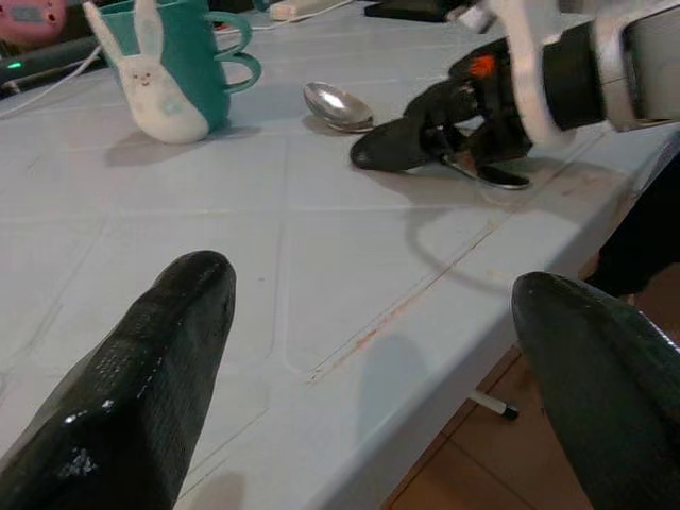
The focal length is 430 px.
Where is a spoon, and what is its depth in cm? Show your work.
Pixel: (341, 111)
Edges: (329, 125), (346, 91)
Span in pixels = sqrt((346 - 329)^2 + (125 - 91)^2) = 38 px
True span: about 3.0 cm
Distance = focal length * true span / span in pixels = 430 * 3.0 / 38 = 33.9 cm
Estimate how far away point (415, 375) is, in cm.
15.8
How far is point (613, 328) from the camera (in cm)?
6.9
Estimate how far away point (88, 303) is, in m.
0.20
